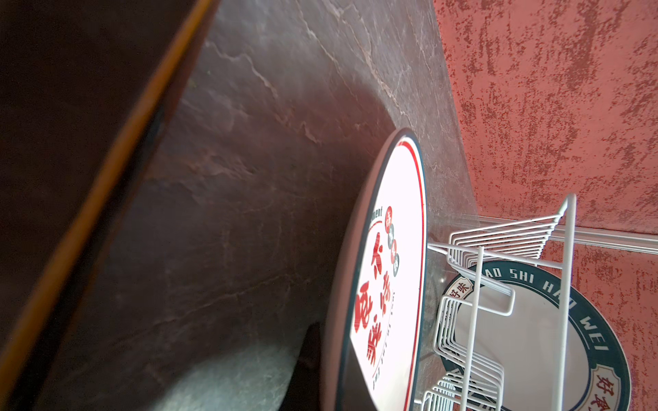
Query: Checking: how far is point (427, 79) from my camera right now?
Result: 23 cm
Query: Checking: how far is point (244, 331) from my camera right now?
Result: 9 cm
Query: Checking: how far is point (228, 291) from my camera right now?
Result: 9 cm
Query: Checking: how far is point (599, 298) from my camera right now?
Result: 54 cm
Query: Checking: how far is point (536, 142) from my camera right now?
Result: 38 cm
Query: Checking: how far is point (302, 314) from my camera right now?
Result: 12 cm
